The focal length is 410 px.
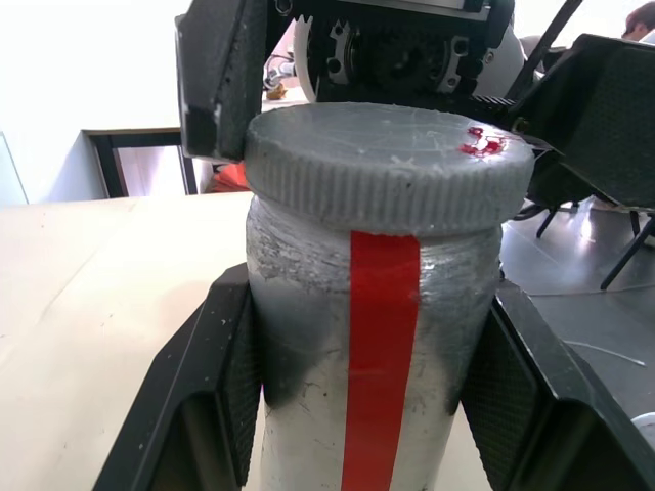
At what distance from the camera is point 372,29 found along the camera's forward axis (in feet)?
0.356

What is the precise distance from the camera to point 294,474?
8.2 centimetres

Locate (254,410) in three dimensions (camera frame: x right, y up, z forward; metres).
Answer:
(-0.014, -0.032, 0.077)

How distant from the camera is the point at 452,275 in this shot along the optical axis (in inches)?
2.39

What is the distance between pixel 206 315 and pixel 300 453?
3.4cm

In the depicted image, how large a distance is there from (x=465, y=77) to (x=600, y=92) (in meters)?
0.041

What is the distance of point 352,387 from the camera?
0.218 ft

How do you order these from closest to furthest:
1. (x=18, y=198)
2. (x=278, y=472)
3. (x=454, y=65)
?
(x=278, y=472) < (x=454, y=65) < (x=18, y=198)

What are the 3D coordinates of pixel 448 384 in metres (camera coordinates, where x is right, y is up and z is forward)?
(0.022, -0.024, 0.071)

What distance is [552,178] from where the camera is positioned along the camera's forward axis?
0.454 ft

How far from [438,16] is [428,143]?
6.2 centimetres

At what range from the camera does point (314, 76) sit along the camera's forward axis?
0.393 feet

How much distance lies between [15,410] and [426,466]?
0.303 metres

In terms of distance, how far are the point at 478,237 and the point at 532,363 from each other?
2.1 cm

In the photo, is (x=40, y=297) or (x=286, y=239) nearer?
(x=286, y=239)

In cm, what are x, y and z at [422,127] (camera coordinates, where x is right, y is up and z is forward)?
(1.7, 2.1, 7.2)

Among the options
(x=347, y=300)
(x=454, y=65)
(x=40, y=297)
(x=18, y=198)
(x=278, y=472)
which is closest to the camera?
(x=347, y=300)

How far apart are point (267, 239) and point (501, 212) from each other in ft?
0.119

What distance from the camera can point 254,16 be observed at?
0.069 m

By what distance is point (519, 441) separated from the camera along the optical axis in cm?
6.2

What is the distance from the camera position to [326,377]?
67 mm

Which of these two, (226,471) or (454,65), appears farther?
(454,65)

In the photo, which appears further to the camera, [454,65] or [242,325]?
[454,65]
